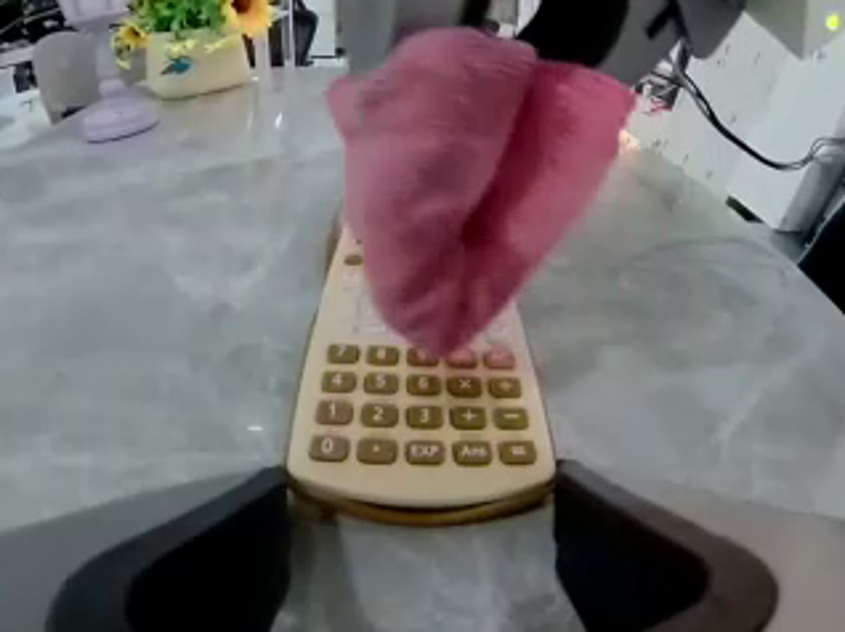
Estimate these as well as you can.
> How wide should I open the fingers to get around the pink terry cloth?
About 68 millimeters.
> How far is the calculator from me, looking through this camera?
102 millimeters or so.
